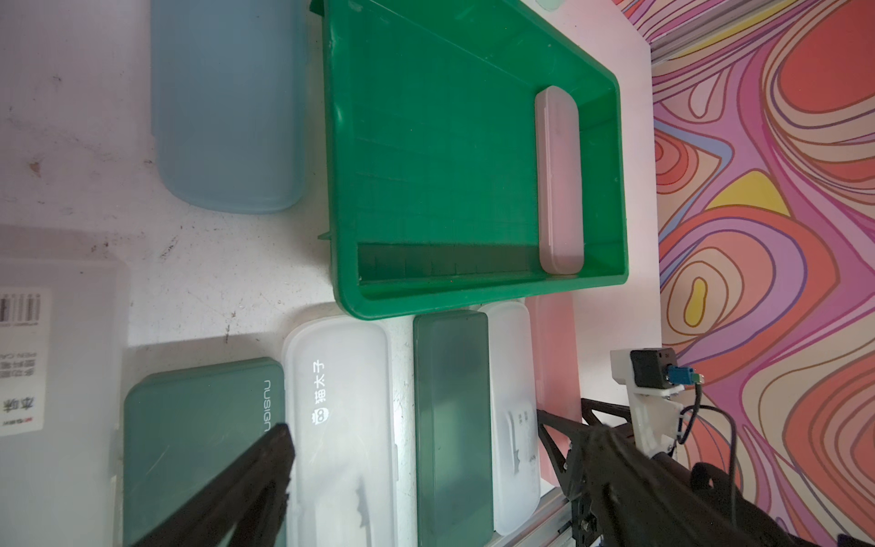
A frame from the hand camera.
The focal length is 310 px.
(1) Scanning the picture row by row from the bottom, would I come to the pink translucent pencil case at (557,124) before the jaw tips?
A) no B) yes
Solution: A)
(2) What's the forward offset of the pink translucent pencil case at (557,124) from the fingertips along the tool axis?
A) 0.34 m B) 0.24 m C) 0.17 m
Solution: A)
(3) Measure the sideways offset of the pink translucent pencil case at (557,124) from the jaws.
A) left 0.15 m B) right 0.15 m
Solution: B)
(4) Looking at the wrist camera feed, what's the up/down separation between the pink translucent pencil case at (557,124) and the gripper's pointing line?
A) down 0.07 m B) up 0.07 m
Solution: B)
